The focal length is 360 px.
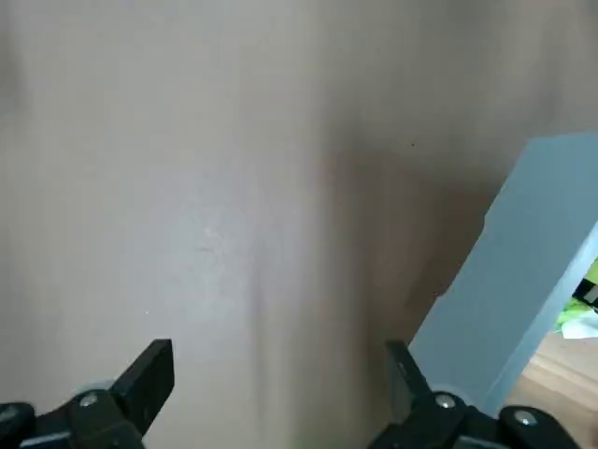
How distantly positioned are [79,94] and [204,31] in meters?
0.207

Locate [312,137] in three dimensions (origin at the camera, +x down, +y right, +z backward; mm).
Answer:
(-143, 18, -560)

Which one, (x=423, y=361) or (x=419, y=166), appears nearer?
(x=423, y=361)

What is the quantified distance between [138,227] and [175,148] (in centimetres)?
13.8

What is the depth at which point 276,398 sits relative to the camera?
631 millimetres

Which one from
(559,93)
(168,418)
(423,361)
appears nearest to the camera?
(423,361)

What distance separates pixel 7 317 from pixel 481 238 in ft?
2.355

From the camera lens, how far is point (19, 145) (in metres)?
0.542

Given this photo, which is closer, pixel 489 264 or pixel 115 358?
pixel 489 264

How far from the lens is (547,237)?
12.93 inches

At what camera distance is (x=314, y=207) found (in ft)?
1.895

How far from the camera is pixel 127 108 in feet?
1.773

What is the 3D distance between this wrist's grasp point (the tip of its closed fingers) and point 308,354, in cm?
49.2

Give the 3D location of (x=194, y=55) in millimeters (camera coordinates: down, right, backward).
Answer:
(-257, -156, -533)

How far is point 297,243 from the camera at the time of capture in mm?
586

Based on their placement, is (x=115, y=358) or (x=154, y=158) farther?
(x=115, y=358)

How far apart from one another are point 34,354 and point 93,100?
42.6cm

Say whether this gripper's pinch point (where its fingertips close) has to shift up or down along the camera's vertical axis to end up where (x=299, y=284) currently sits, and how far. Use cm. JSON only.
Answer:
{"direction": "down", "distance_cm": 4.0}

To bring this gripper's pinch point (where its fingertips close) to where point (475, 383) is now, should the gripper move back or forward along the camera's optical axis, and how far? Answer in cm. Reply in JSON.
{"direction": "forward", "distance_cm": 16.7}

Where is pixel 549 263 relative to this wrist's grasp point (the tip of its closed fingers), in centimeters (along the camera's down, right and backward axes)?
(-2.2, 22.4, -15.6)

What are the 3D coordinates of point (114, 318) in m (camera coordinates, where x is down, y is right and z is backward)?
(0.146, -0.307, -0.594)

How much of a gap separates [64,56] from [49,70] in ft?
0.100

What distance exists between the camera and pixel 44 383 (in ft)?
1.992

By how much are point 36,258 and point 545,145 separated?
0.721m

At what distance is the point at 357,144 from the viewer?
22.22 inches

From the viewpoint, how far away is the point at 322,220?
58.2 cm

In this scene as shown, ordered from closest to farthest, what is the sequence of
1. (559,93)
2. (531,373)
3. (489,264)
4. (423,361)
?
1. (489,264)
2. (423,361)
3. (531,373)
4. (559,93)
